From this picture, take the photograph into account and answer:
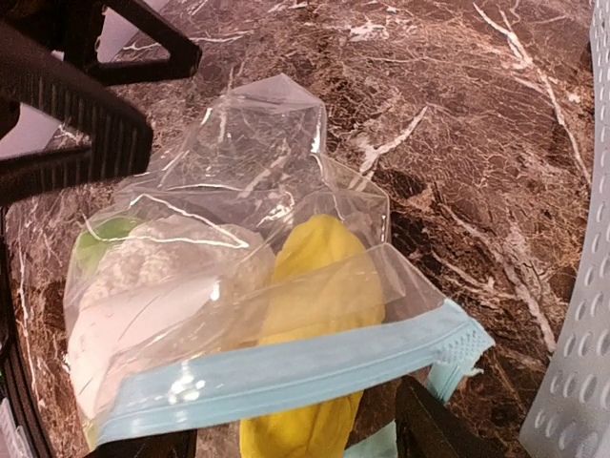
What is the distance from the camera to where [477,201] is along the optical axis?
0.481ft

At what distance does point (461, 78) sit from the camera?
172 millimetres

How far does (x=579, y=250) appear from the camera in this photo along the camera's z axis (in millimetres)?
117

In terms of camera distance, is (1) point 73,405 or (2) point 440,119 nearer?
(2) point 440,119

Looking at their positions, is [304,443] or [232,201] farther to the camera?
[232,201]

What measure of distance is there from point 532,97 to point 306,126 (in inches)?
5.75

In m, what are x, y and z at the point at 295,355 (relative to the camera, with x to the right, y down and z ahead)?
(0.000, 0.026, 0.064)

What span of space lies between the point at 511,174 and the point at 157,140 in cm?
27.0

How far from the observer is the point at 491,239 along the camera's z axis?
138 mm

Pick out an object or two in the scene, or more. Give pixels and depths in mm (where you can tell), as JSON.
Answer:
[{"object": "white cauliflower", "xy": [143, 296]}, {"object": "light-blue zipper", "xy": [285, 377], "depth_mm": 60}, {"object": "yellow banana", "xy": [324, 285]}]

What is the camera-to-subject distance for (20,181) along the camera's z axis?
2.56 inches

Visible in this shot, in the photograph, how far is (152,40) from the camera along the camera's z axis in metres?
0.37

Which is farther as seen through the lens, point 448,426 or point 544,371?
point 544,371

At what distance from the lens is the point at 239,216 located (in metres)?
0.19

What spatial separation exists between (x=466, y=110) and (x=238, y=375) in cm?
18.2

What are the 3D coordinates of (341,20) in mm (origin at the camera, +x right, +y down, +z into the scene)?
(38, -174, 232)

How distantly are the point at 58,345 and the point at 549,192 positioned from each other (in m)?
0.39

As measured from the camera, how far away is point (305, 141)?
199 mm
